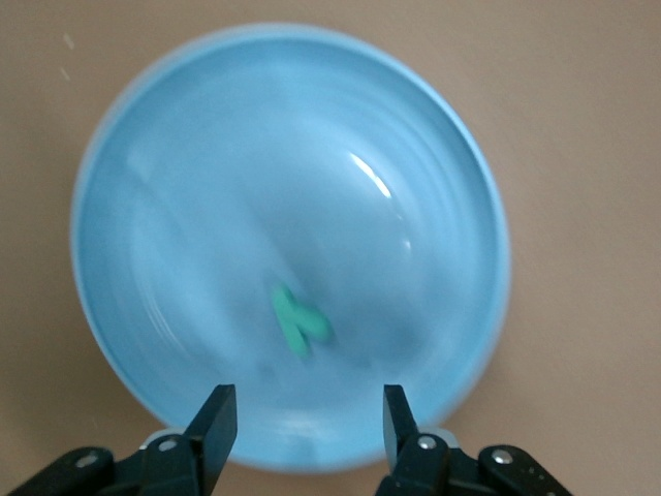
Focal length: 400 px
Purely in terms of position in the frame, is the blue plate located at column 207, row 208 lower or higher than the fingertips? Higher.
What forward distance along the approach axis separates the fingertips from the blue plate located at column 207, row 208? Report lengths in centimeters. 3.8
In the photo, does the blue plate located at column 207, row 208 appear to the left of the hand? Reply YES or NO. YES.
